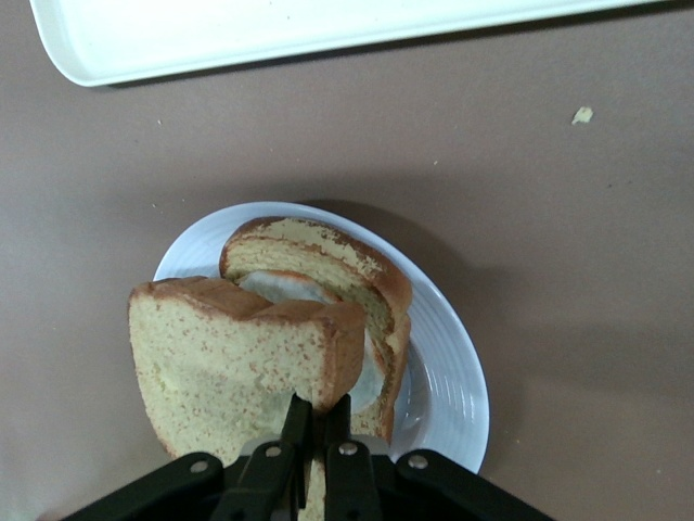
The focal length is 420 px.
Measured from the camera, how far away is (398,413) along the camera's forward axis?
23.8cm

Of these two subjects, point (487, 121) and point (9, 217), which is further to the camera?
point (9, 217)

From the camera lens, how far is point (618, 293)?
7.67 inches

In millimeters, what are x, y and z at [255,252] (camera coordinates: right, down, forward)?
(-45, -5, 198)

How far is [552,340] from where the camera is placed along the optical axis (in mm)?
213

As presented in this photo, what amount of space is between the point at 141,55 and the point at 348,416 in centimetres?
23.9

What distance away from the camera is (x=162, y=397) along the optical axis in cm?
20.2

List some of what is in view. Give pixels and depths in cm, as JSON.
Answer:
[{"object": "egg-topped slice", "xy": [326, 266], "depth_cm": 18.4}, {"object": "plate", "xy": [450, 370], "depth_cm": 20.2}]

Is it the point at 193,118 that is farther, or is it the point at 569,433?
the point at 193,118

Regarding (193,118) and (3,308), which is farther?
(3,308)

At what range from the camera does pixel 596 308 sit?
201 mm

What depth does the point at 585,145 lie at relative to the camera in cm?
18.2

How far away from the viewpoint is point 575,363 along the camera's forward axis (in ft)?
0.697

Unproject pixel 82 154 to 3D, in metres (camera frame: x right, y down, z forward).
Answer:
(-0.188, -0.076, 0.294)

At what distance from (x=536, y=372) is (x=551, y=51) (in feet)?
0.510

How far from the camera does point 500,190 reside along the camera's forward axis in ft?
0.656

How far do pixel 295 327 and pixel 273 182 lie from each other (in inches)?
5.12

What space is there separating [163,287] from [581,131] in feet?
0.632
